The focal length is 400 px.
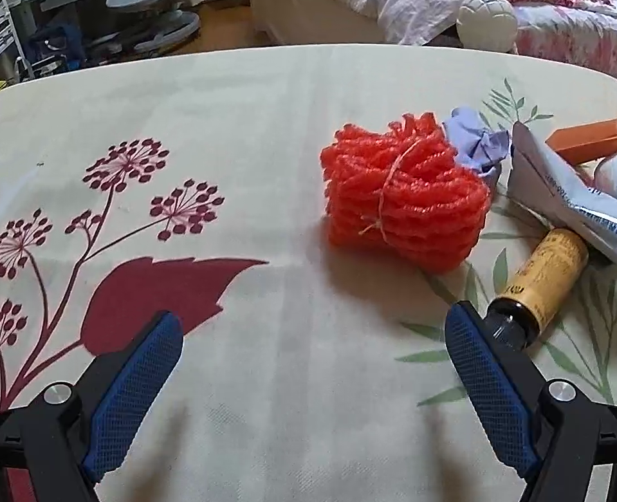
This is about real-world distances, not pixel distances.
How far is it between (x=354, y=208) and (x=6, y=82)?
1.809 m

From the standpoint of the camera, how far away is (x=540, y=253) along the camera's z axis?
0.456ft

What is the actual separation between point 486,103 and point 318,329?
0.677 feet

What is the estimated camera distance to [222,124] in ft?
0.797

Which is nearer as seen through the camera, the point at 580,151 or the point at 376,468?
the point at 376,468

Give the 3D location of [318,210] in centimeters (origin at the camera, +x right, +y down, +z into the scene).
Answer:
(0.5, -1.9, 18.8)

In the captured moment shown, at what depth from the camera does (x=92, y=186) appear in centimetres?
20.9

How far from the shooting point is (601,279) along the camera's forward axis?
0.150 meters

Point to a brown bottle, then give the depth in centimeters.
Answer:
(544, 278), 12.9 centimeters

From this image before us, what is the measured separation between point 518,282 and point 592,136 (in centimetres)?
11.5

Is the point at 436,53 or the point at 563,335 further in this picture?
the point at 436,53

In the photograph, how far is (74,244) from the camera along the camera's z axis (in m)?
0.181

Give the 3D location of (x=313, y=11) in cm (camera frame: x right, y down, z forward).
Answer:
(1.2, -65.6, 94.8)

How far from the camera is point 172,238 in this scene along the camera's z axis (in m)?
0.180

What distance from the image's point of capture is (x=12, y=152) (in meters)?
0.246

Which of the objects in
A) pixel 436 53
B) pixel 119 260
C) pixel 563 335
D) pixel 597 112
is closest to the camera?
pixel 563 335

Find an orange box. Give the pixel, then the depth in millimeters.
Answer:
(586,139), 173 millimeters

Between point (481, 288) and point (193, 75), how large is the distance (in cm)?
27.2

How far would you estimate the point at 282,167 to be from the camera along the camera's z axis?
0.210 m
